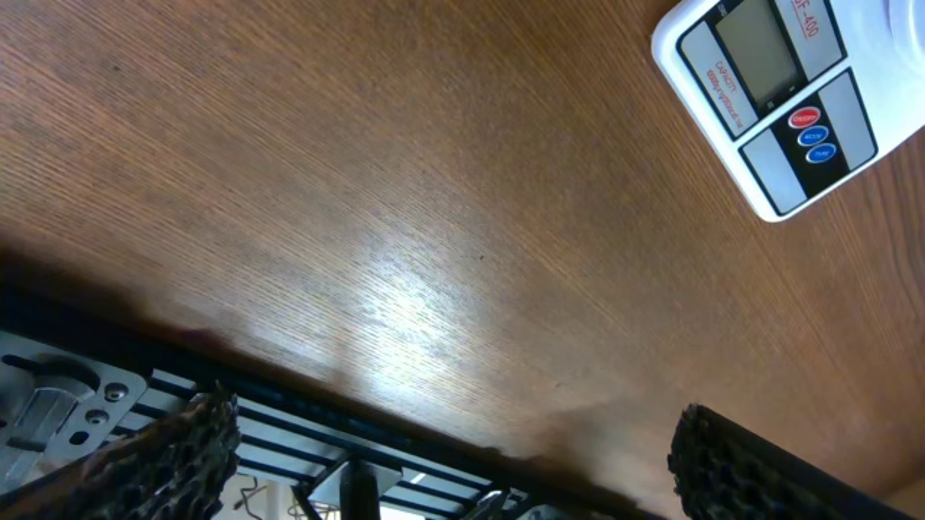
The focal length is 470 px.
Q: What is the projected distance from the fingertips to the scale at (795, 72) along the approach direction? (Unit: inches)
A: Around 6.3 in forward.
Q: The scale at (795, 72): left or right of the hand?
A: Going by the photo, right.
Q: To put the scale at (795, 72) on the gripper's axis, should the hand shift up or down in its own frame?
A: Move the gripper up.
